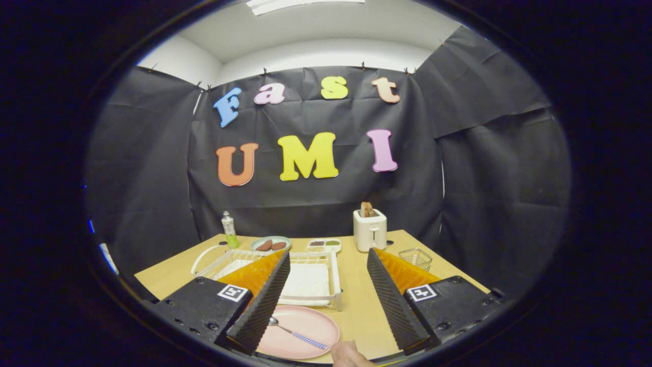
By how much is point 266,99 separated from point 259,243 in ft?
3.355

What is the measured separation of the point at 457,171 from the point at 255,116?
1.337 m

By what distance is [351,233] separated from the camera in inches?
37.71

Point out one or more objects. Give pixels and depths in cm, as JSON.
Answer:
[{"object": "table", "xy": [357, 301], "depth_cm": 30.7}, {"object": "white dish rack", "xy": [305, 277], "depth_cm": 44.6}]

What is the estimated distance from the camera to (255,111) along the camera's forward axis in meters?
0.893

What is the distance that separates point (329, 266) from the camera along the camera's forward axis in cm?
51.8

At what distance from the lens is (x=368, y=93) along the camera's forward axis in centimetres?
93.9

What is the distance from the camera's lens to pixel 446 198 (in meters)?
0.897

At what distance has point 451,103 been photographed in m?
0.656

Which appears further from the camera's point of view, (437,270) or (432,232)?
(432,232)

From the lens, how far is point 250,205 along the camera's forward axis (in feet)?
3.025

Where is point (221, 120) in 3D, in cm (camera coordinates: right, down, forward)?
(-76.6, -53.9, 86.8)

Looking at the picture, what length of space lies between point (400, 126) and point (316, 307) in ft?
3.699

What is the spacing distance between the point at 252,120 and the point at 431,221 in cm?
142.6

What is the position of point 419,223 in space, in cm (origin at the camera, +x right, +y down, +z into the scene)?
(59.3, 27.6, 95.8)

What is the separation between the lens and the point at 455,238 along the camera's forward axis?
77.7cm

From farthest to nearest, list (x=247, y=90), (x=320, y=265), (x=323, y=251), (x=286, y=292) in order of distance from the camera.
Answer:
(x=247, y=90) > (x=323, y=251) > (x=320, y=265) > (x=286, y=292)

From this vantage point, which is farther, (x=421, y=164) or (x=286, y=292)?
(x=421, y=164)
